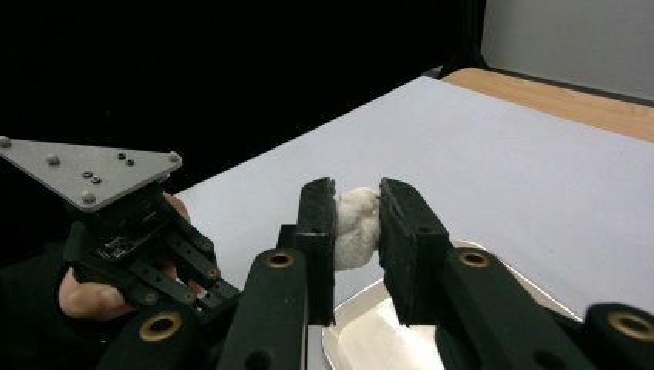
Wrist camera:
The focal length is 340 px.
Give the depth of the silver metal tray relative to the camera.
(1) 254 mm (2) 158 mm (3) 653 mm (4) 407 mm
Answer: 1
